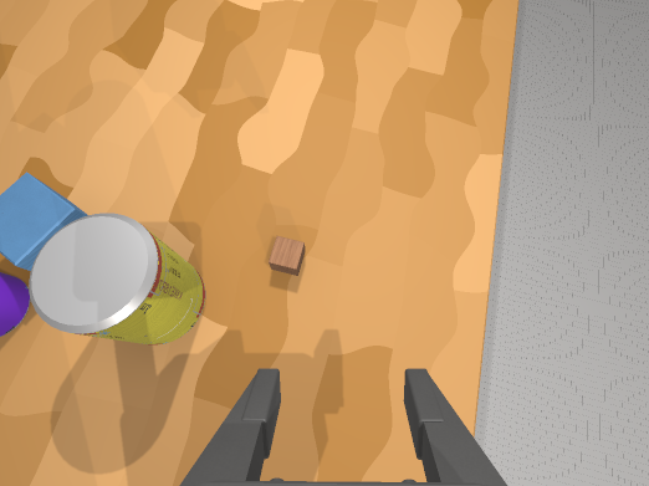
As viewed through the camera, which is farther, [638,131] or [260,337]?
[638,131]

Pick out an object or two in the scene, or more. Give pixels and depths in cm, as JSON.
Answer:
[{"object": "cube", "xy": [24, 220], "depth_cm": 29.2}, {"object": "can", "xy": [115, 282], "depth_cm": 22.3}, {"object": "block", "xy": [287, 255], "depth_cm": 31.8}]

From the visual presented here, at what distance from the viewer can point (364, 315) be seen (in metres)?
0.327

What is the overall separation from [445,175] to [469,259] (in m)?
0.087

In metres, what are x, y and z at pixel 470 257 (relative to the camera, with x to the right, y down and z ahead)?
(0.135, 0.014, 0.344)

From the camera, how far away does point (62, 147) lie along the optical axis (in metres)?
0.377

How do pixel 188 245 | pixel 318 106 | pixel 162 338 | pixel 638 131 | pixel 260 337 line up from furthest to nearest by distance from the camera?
pixel 638 131 > pixel 318 106 > pixel 188 245 > pixel 260 337 > pixel 162 338

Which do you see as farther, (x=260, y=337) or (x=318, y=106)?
(x=318, y=106)

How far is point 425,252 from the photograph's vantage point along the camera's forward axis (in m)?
0.345

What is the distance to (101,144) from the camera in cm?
37.8

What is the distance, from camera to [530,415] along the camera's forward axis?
3.076 feet

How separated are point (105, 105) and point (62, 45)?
0.337ft

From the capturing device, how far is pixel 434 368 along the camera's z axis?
0.313 metres

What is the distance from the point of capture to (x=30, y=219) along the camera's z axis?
0.959ft

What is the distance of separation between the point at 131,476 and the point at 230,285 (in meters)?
0.155

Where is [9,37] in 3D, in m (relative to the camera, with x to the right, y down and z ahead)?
(-0.354, -0.231, 0.421)

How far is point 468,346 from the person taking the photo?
0.319 metres

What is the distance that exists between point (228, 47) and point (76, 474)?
0.420 m
